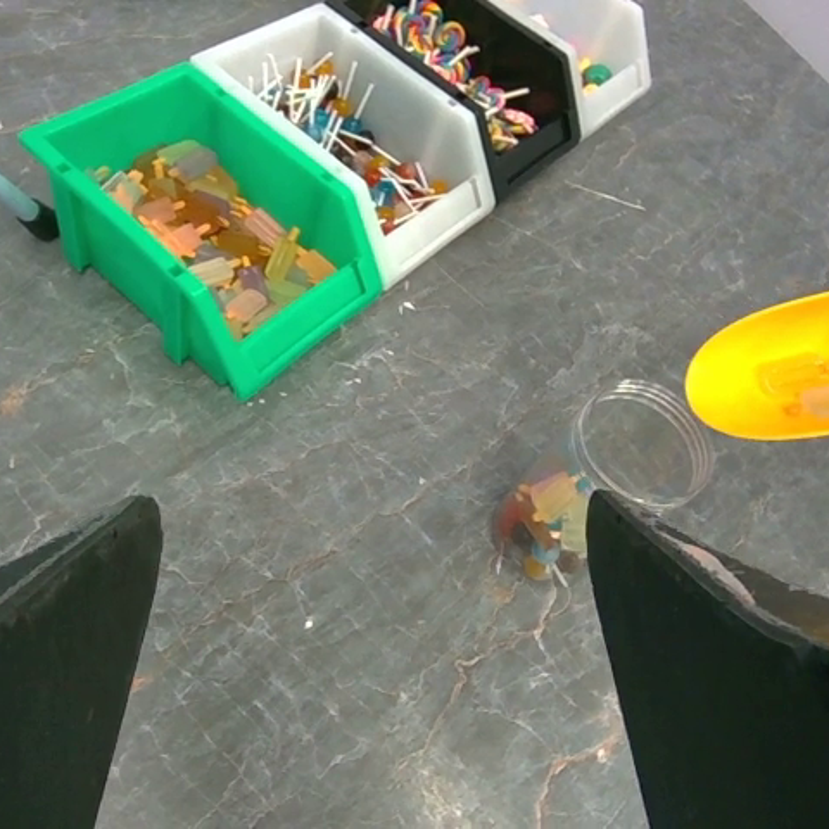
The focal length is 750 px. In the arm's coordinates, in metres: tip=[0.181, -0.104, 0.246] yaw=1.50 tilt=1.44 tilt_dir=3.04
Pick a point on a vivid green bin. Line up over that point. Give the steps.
Vivid green bin: pixel (166, 111)
Going straight down, the gripper lands at: (273, 724)
Gap right in the image: about -0.093 m
Gap up in the image: about 0.336 m
Image right, in the arm's axes = (cos(yaw), sin(yaw)) = (cos(1.50), sin(1.50)) = (0.071, 0.997)
Image up, in the arm's axes = (-sin(yaw), cos(yaw)) = (-0.997, 0.071)
Move = gap right * image right + gap up * image up = -0.093 * (0.071, 0.997) + 0.336 * (-0.997, 0.071) = (-0.342, -0.069) m
Target = tip + move = (0.181, -0.104) + (-0.342, -0.069) = (-0.161, -0.173) m
Length of the move = sqrt((-0.342)^2 + (-0.069)^2) = 0.349 m
Lined up before the move (within 0.02 m)? 0.349 >= 0.02, so no
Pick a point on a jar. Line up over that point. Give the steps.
Jar: pixel (629, 449)
Going straight down, the gripper lands at: (273, 724)
Gap right in the image: about 0.155 m
Gap up in the image: about 0.111 m
Image right, in the arm's axes = (cos(yaw), sin(yaw)) = (cos(1.50), sin(1.50)) = (0.071, 0.997)
Image up, in the arm's axes = (-sin(yaw), cos(yaw)) = (-0.997, 0.071)
Move = gap right * image right + gap up * image up = 0.155 * (0.071, 0.997) + 0.111 * (-0.997, 0.071) = (-0.100, 0.162) m
Target = tip + move = (0.181, -0.104) + (-0.100, 0.162) = (0.081, 0.058) m
Length of the move = sqrt((-0.100)^2 + 0.162^2) = 0.190 m
Lined up before the move (within 0.02 m)? 0.190 >= 0.02, so no
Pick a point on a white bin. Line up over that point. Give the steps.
White bin: pixel (425, 130)
Going straight down, the gripper lands at: (273, 724)
Gap right in the image: about 0.074 m
Gap up in the image: about 0.373 m
Image right, in the arm's axes = (cos(yaw), sin(yaw)) = (cos(1.50), sin(1.50)) = (0.071, 0.997)
Image up, in the arm's axes = (-sin(yaw), cos(yaw)) = (-0.997, 0.071)
Move = gap right * image right + gap up * image up = 0.074 * (0.071, 0.997) + 0.373 * (-0.997, 0.071) = (-0.367, 0.100) m
Target = tip + move = (0.181, -0.104) + (-0.367, 0.100) = (-0.186, -0.004) m
Length of the move = sqrt((-0.367)^2 + 0.100^2) = 0.380 m
Lined up before the move (within 0.02 m)? 0.380 >= 0.02, so no
